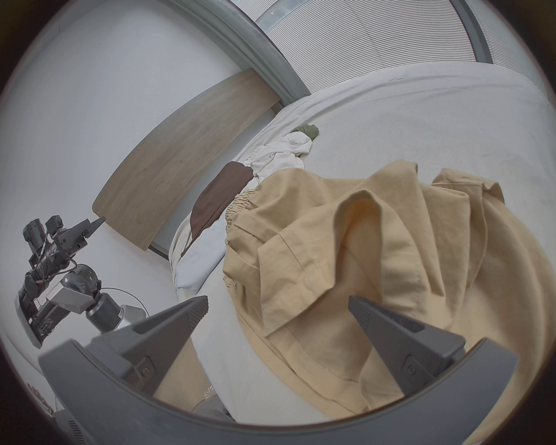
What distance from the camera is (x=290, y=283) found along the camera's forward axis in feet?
0.39

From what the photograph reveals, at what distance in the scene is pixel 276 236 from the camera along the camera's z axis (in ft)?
0.45

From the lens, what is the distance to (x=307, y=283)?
0.11 m

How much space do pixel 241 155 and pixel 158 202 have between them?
1.733ft

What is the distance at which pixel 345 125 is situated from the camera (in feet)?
1.09

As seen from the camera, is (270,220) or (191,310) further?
(270,220)

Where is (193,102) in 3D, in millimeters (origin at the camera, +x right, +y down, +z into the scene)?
(-525, -748, 699)

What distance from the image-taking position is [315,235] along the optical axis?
122 mm

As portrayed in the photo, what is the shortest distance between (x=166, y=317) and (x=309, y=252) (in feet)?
0.35

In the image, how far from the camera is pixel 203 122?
0.76 metres

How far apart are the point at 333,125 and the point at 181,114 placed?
0.87m

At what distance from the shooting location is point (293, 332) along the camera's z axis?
0.14 metres

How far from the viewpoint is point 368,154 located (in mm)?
229

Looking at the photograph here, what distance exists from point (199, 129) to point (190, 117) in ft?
0.32

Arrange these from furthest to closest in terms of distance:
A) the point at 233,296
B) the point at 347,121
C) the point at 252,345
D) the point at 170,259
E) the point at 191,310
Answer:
the point at 170,259, the point at 347,121, the point at 233,296, the point at 252,345, the point at 191,310

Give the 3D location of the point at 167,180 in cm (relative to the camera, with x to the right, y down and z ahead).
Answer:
(-59.8, -23.3, 68.6)

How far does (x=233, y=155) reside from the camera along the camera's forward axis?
38.10 inches

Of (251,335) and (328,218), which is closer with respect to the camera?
(328,218)

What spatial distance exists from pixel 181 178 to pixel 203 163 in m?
0.16

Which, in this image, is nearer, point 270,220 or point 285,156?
point 270,220

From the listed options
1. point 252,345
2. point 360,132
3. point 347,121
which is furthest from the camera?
point 347,121

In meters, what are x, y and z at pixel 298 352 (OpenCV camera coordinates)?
(0.021, 0.133, 0.124)
